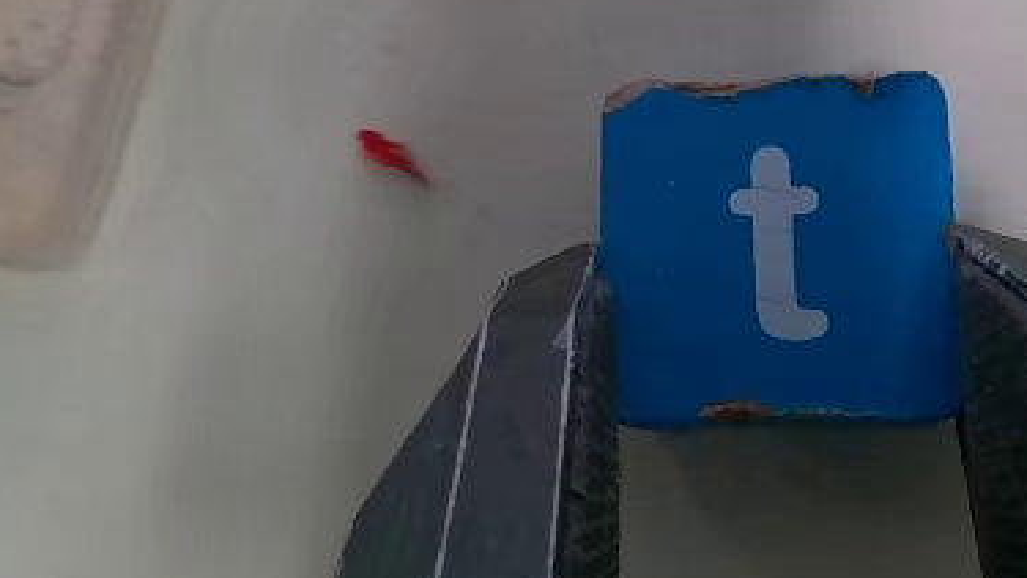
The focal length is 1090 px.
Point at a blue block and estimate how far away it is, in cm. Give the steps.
Pixel: (773, 215)
Edge pixels: (601, 263), (945, 246)
Span in the image = √((945 - 601)² + (263 - 246)²) = 344 px
Physical span ≈ 3.0 cm
Distance from the camera = focal length · physical span / span in the image = 1090 · 3.0 / 344 = 9.5 cm
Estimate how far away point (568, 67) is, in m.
0.117
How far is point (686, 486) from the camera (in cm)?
10.6
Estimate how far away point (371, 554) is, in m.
0.063
